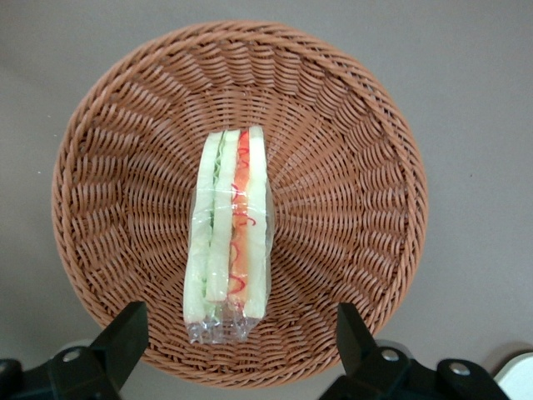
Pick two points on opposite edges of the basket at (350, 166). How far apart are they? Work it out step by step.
True size: about 29.1 cm
Opposite edges: (52, 204), (427, 204)
Size in pixels = 427 - 52 = 375 px
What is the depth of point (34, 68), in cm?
28.4
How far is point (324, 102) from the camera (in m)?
0.263
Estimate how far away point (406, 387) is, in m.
0.096
